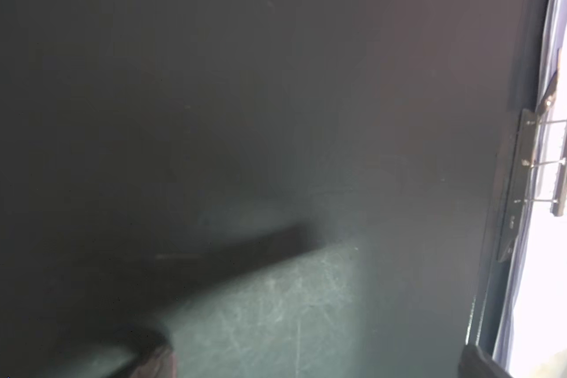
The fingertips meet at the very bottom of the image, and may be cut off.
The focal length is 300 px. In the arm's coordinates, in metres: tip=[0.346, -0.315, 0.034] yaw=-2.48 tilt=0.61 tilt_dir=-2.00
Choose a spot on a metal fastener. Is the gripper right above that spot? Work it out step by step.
Metal fastener: at (563, 158)
Spot straight below the gripper: (277, 322)
Gap right in the picture ≈ 0.203 m
Gap up in the picture ≈ 0.051 m
Picture right, in the arm's axes = (cos(yaw), sin(yaw)) = (cos(-2.48), sin(-2.48)) = (-0.789, -0.614)
Picture up, in the arm's axes = (-sin(yaw), cos(yaw)) = (0.614, -0.789)
Move = gap right × picture right + gap up × picture up = 0.203 × (-0.789, -0.614) + 0.051 × (0.614, -0.789) = (-0.129, -0.165) m
Target = tip + move = (0.346, -0.315) + (-0.129, -0.165) = (0.217, -0.480) m
Length of the move = √((-0.129)² + (-0.165)²) = 0.209 m
Lined up (within 0.02 m)? 0.209 ≥ 0.02, so no
